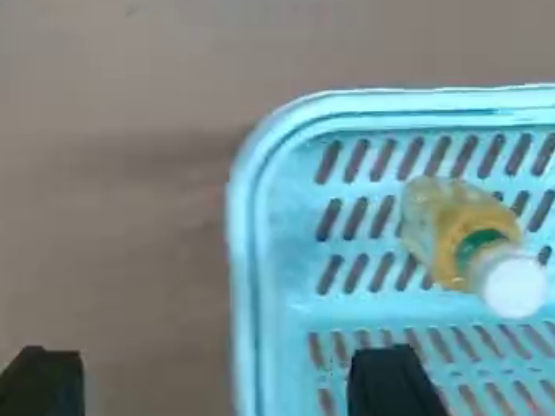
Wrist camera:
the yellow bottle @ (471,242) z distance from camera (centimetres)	38.8
